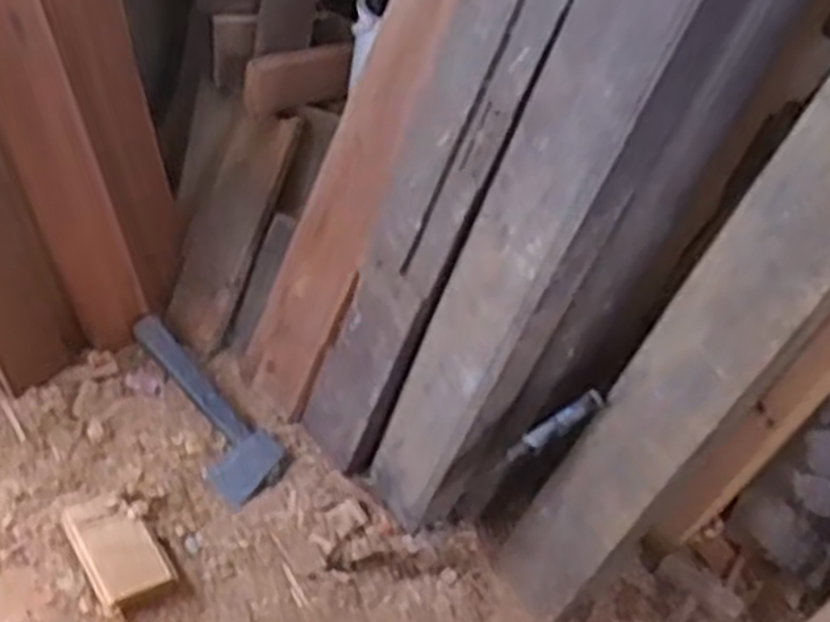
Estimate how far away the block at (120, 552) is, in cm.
143.2
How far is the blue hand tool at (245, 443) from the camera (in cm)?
156.8
